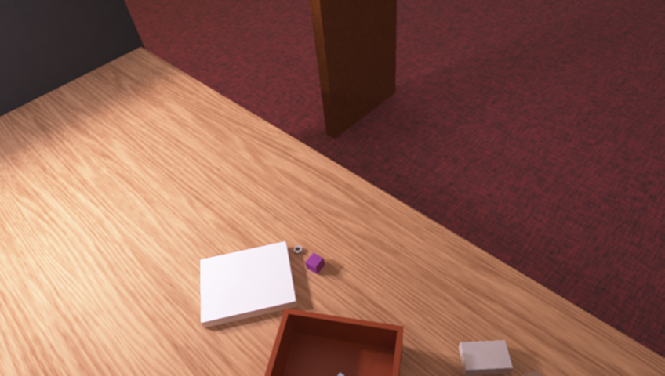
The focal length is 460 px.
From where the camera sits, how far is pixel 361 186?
1.05 metres

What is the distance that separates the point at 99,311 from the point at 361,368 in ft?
1.71

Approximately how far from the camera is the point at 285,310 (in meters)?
0.77

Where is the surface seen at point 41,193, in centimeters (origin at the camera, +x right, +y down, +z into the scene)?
(-71.7, 1.5, 112.6)

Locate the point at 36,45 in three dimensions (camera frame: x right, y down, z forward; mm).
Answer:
(-879, -425, 1354)

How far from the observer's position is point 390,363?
765 millimetres

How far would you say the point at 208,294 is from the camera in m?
0.86

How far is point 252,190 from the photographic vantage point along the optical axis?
107.0 centimetres

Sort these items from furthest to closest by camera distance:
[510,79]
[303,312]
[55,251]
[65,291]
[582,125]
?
[510,79]
[582,125]
[55,251]
[65,291]
[303,312]

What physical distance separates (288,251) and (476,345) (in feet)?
1.31

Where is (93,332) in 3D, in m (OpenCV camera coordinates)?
(-0.448, 0.271, 0.856)

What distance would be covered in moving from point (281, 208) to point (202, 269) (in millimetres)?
220

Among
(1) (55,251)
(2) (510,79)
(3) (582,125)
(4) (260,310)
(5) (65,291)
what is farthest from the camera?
(2) (510,79)

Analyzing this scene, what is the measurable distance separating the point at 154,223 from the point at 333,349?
0.51m

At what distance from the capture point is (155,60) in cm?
151.6

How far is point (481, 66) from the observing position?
241.1 centimetres

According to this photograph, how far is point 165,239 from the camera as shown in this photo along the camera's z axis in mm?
993

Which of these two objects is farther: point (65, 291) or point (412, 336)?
point (65, 291)

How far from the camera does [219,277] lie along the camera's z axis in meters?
0.89

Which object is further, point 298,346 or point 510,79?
point 510,79

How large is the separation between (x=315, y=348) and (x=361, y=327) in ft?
0.34

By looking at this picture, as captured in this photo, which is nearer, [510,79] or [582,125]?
[582,125]

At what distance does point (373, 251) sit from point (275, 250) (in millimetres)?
198
